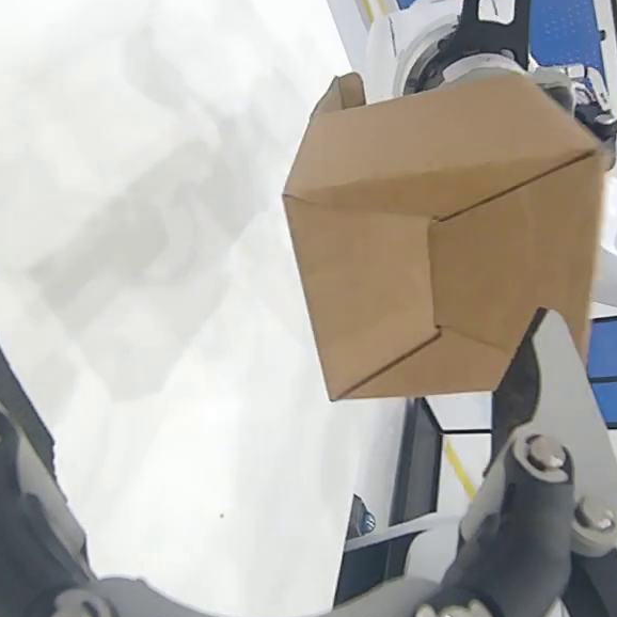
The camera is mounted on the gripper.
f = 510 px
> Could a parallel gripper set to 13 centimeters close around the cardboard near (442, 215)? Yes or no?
yes
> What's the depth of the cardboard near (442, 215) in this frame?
14.0 centimeters
